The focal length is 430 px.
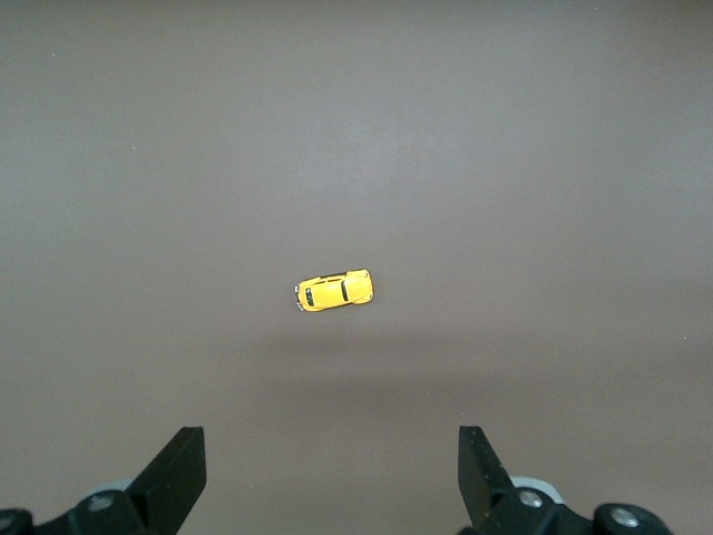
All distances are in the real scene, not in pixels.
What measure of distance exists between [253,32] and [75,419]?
2.081 feet

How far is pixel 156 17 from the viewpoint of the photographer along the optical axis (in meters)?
0.593

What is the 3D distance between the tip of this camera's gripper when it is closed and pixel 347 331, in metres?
0.471

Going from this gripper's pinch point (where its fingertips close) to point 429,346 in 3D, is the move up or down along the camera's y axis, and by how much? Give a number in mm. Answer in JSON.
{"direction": "down", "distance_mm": 46}

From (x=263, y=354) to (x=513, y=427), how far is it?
0.388m

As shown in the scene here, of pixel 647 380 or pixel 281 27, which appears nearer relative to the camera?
pixel 281 27

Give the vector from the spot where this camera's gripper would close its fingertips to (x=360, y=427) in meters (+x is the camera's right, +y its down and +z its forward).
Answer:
(0.011, 0.171, 0.484)

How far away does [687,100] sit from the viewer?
0.585 metres

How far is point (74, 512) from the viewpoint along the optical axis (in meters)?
0.100

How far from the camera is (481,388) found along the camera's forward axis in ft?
2.089

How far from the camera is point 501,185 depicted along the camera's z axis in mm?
605

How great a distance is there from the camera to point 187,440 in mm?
145

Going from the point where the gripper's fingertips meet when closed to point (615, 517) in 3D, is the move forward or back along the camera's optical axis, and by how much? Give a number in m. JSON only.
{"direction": "back", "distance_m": 0.070}

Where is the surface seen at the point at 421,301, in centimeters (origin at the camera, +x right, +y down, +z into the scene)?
(8.9, 4.2, 62.6)

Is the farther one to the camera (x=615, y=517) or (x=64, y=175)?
(x=64, y=175)

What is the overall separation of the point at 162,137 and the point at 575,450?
2.495 ft

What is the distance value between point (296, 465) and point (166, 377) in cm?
23.9

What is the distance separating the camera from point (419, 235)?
616 mm

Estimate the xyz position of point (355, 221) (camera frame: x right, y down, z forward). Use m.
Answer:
(-0.006, -0.073, 0.617)

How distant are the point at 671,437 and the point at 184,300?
2.463 ft

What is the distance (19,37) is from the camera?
1.975 ft

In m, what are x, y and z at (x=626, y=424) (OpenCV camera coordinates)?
(0.397, 0.226, 0.636)

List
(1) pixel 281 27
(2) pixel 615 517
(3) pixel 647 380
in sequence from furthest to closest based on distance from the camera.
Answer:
(3) pixel 647 380
(1) pixel 281 27
(2) pixel 615 517

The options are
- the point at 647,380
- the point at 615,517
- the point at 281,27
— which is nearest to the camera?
the point at 615,517

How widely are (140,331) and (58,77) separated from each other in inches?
14.95

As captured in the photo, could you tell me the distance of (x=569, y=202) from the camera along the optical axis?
604mm
